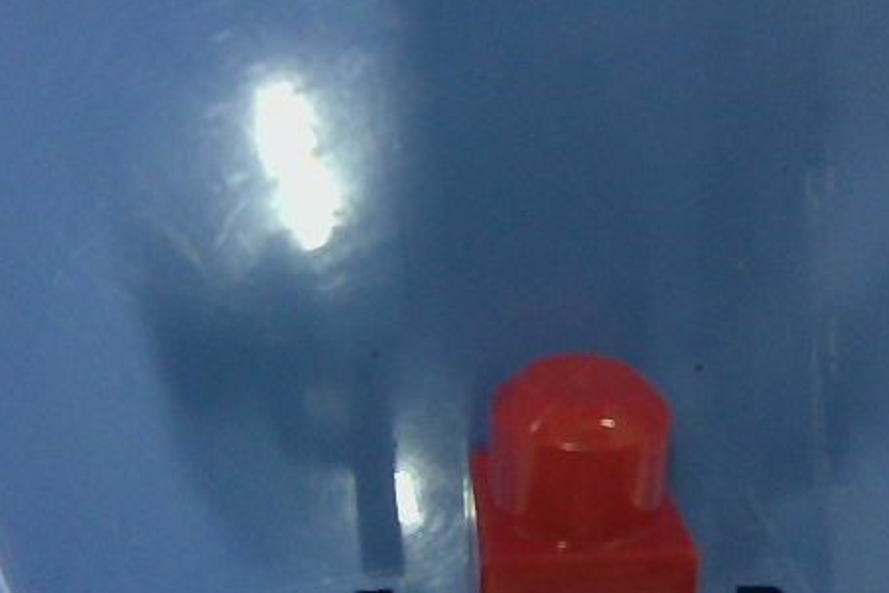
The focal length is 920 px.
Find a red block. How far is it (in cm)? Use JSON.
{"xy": [586, 546], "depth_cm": 14.8}
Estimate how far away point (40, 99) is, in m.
0.147
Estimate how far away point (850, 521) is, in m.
0.191
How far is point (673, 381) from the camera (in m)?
0.176
